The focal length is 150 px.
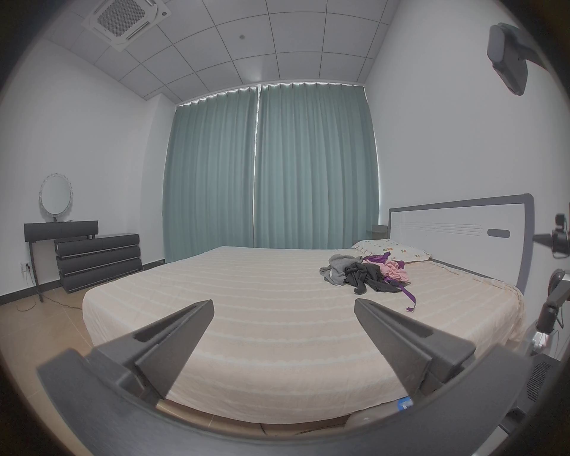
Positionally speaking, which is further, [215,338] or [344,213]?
[344,213]

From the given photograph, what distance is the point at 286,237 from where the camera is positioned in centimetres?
201.6

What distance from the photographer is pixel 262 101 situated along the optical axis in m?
1.923

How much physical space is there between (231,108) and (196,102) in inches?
32.62

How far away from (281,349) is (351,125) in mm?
2515

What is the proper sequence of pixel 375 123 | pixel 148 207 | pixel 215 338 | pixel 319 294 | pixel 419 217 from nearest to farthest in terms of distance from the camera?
pixel 215 338 → pixel 319 294 → pixel 419 217 → pixel 375 123 → pixel 148 207

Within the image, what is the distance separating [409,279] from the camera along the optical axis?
67.0cm

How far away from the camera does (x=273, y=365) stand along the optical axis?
26.9 cm

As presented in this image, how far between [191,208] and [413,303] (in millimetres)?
2623

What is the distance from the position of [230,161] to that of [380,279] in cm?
220.2

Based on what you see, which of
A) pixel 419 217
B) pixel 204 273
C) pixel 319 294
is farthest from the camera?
pixel 419 217

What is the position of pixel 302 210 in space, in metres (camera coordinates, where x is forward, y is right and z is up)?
(1.975, 0.229, 0.231)

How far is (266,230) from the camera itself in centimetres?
203.2

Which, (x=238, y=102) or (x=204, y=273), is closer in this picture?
(x=204, y=273)

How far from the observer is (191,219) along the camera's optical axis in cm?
214.3

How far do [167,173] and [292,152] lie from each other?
2.088 metres

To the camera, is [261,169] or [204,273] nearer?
[204,273]

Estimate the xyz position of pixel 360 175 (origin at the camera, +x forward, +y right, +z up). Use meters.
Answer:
(1.886, 1.022, 0.708)

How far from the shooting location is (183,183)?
2.114m

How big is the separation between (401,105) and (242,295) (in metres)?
2.125

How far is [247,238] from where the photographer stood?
81.23 inches

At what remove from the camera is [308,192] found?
1954 millimetres

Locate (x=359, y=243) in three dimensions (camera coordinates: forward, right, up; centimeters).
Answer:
(155.9, 80.3, -17.0)
